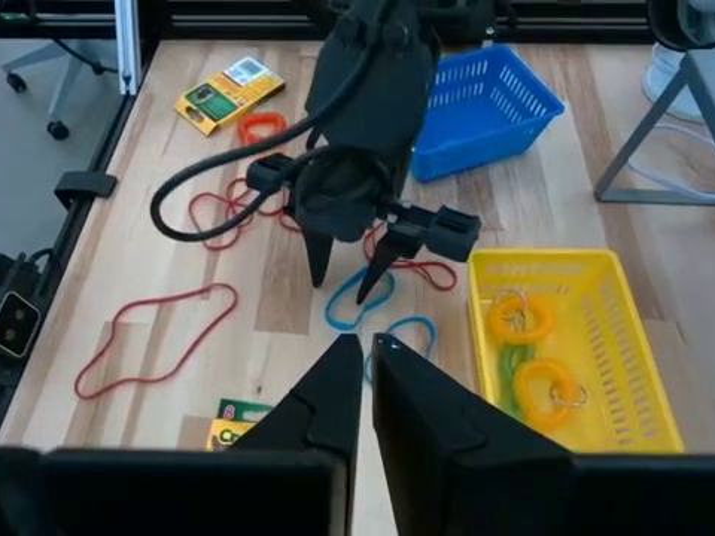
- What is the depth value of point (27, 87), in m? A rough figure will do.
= 1.82
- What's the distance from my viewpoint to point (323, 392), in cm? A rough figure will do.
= 7
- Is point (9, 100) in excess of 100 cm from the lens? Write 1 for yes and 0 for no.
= 1
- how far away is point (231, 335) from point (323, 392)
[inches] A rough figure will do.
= 13
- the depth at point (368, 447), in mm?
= 356
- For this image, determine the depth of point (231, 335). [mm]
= 398
